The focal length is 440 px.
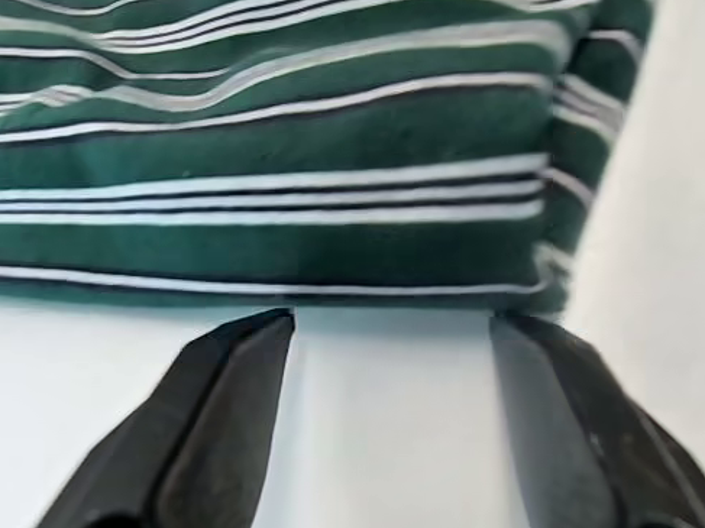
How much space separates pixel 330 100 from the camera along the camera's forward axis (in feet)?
0.317

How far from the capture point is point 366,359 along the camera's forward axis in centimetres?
10.6

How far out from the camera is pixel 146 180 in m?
0.118

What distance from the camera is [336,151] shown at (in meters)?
0.093

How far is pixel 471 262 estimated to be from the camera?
0.085 meters

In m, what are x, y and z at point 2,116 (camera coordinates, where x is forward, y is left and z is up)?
(0.148, 0.111, 0.047)

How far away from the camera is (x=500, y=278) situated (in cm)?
8.4

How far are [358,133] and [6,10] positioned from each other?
16.4 centimetres

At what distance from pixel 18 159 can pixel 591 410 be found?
0.164m

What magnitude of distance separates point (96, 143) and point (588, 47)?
0.417 ft

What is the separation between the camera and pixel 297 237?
0.099 meters

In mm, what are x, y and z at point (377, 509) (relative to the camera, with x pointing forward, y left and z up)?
(95, -5, -55)

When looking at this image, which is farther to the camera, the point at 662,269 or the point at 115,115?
the point at 115,115

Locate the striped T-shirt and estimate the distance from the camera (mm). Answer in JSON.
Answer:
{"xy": [265, 101], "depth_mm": 106}

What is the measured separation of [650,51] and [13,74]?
19.2 centimetres

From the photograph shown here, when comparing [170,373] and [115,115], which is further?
[115,115]

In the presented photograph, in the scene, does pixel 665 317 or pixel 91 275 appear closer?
pixel 665 317

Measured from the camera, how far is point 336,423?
0.104m
